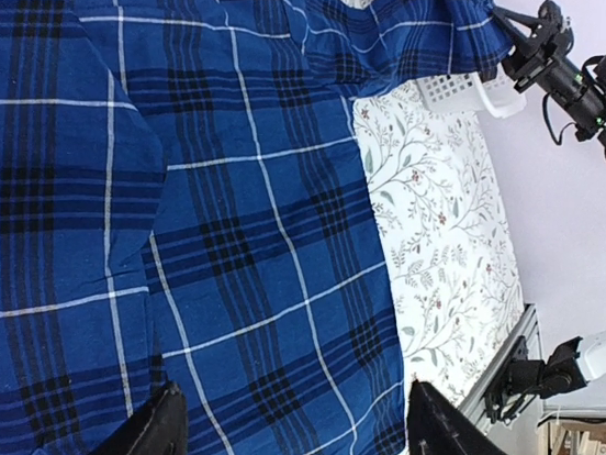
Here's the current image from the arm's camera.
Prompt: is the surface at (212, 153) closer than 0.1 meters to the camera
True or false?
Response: false

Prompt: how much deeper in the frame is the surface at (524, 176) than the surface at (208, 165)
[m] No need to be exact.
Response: 0.39 meters

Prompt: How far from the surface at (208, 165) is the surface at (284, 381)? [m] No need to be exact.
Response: 0.18 meters

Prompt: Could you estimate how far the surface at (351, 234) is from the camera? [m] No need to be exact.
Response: 0.34 meters

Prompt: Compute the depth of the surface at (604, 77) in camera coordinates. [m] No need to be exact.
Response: 0.33 meters

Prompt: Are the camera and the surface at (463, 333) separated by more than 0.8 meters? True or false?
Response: false

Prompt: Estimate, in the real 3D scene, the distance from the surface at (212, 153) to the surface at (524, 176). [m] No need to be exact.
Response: 0.64 meters

